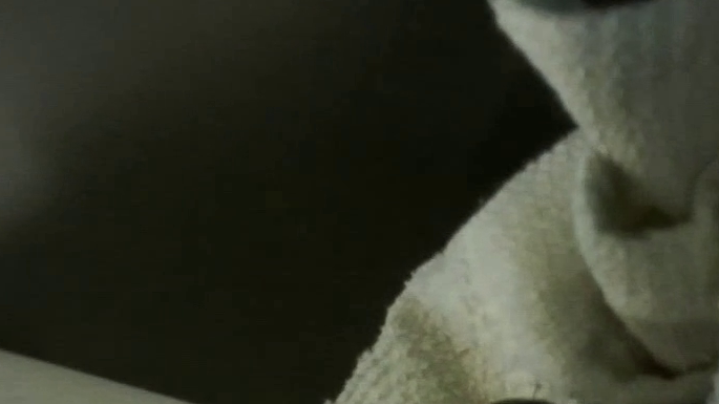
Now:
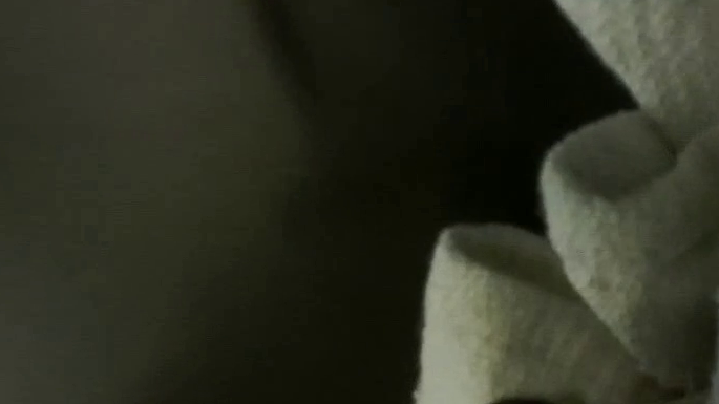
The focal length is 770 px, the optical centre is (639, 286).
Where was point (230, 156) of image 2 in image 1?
[51, 16]
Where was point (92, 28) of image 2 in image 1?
out of view
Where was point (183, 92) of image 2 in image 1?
out of view
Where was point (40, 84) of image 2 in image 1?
out of view
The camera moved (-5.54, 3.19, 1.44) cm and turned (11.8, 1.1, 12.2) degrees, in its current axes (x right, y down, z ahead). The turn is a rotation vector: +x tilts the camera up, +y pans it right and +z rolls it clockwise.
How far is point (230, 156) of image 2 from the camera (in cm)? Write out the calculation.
In image 1: (51, 16)
Lens distortion: small
With the camera's turn undone = (51, 16) rotated by (-11.8, -1.1, -12.2) degrees = (21, 307)
Disparity in x = 21 - 230 = -209 px
Pixels from centre = 21 - 639 = -618 px
Depth = (focal length × move right - pixels from centre × move ahead) / disparity = (770 × (-5.54) - (-618) × 1.44) / (-209) = (-4265.8 - (-889.92)) / (-209) = -3375.88 / (-209) = 16.2 cm
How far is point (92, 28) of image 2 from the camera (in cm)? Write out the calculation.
In image 1: out of view, so can't triangulate
Depth ≈ 14.8 cm
